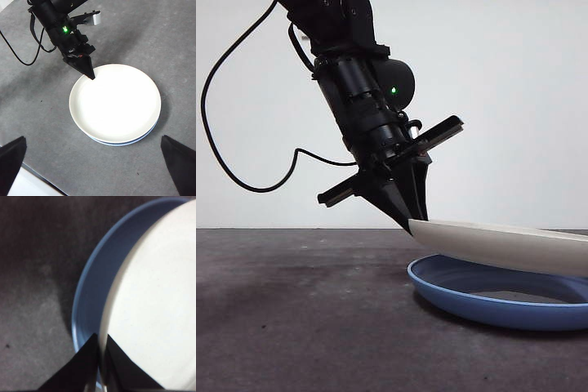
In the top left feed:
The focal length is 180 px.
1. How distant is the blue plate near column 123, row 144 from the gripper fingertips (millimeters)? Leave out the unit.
287
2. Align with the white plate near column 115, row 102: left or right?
right
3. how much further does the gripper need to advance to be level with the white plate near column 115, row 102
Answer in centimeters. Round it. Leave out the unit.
31
